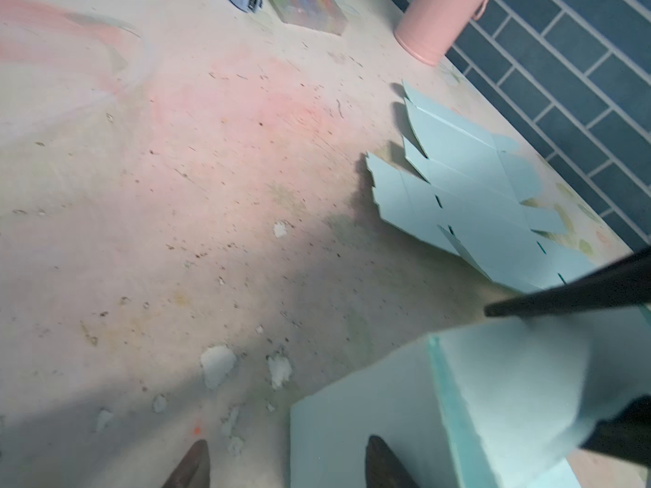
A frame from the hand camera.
From the viewpoint of this photo, the spot at (210, 472) is 130 mm away.
The distance from the spot at (270, 439) to the spot at (575, 66) is 710 mm.
Comparing the spot at (270, 439) and the spot at (531, 139), the more distant object is the spot at (531, 139).
From where the picture was taken, the spot at (575, 66) is about 590 mm away.
As for the spot at (620, 210) and the spot at (207, 346), the farther away is the spot at (620, 210).
Measured in 3D, the distance from the spot at (620, 210) to the spot at (210, 472) is 730 mm.
Relative to the camera, the spot at (205, 203) sits at a depth of 207 mm.
